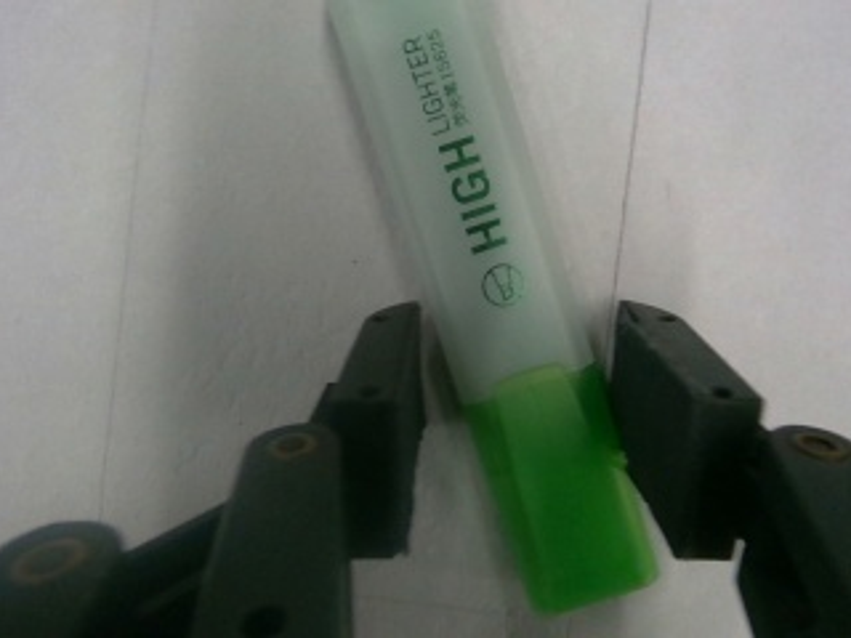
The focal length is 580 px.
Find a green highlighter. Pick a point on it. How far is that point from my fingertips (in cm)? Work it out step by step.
Where the fingertips would meet: pixel (512, 352), depth ≈ 11.2 cm
Green highlighter: pixel (418, 49), depth ≈ 9.3 cm
Forward = object depth - fingertip depth = 9.3 - 11.2 = -1.9 cm
Right of the fingertips ≈ -1.7 cm
Down from the fingertips ≈ -5.0 cm
Distance = √(forward² + right² + down²) = √((-1.9)² + (-1.7)² + (-5.0)²) = 5.6 cm
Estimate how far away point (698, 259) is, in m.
0.109
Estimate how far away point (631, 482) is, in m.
0.097
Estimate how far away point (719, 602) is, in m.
0.112
